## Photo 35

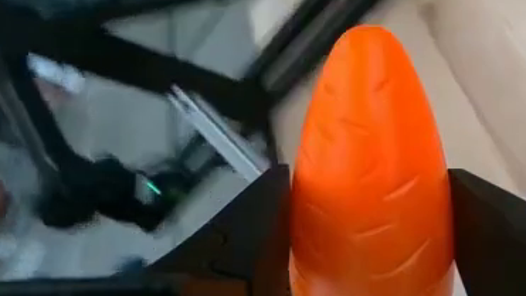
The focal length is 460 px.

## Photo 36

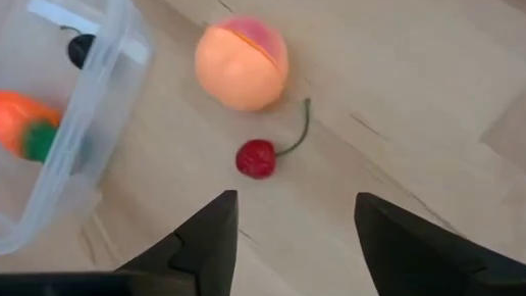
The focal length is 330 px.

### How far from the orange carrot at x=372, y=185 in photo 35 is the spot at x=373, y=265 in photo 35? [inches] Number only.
0.6

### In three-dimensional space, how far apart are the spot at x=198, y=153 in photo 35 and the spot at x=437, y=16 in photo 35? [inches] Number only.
13.7

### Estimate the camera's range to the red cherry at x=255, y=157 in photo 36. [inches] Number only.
7.7

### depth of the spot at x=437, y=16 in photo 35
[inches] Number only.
13.3

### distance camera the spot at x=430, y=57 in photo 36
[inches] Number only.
7.5

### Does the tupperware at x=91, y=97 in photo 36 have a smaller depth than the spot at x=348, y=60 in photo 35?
No.

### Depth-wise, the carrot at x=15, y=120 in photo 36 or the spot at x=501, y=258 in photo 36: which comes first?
spot at x=501, y=258 in photo 36

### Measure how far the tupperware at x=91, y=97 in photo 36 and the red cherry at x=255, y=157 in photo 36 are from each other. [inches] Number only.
3.7

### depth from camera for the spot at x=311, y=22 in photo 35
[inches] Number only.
17.6

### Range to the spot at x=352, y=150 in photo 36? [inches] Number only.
7.9

